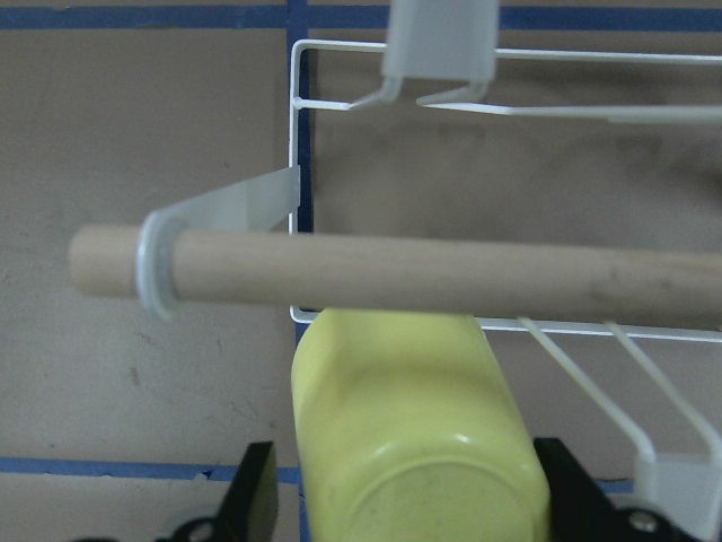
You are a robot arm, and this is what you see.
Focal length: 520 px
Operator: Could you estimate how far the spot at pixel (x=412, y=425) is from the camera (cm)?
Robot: Approximately 11.6 centimeters.
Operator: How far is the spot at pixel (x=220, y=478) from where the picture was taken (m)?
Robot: Approximately 0.297 meters.
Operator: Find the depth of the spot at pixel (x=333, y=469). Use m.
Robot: Approximately 0.117 meters.
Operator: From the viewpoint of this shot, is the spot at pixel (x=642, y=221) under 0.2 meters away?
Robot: No.
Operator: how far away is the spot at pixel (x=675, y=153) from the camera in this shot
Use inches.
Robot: Approximately 9.8 inches.
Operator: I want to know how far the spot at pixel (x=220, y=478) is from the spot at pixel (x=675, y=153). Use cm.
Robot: Approximately 29.1 centimeters.
